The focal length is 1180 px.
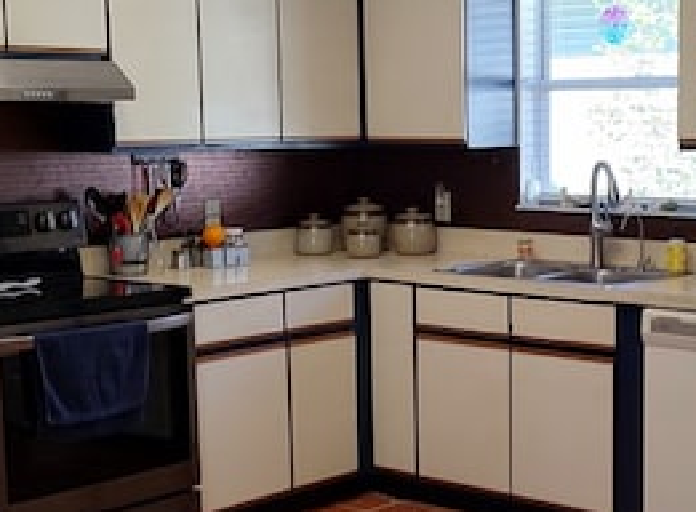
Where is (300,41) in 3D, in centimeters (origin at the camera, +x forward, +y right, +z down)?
(481, -18, -86)

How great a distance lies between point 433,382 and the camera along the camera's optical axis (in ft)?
14.8

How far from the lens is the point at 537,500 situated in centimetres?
424

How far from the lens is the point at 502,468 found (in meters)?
4.33

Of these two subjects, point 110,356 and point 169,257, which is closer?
point 110,356

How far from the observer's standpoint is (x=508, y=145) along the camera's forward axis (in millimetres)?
4875

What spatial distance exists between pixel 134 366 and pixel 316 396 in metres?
0.87

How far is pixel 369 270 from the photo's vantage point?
471cm

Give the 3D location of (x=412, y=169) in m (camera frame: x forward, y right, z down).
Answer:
(5.31, 0.29, -0.39)

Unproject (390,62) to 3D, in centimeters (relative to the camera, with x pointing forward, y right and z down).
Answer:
(492, 18, -80)

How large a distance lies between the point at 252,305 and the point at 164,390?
0.46m

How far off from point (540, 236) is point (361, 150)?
3.37ft

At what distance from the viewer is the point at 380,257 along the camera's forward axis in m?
5.14

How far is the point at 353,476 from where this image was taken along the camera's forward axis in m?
4.75

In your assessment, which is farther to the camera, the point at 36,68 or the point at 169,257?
the point at 169,257

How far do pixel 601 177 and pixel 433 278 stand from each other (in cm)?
84

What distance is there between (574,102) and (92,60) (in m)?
1.88

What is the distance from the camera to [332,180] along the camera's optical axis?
5333mm

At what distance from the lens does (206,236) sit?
15.7ft

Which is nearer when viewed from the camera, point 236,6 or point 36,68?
point 36,68

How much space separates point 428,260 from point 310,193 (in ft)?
1.97
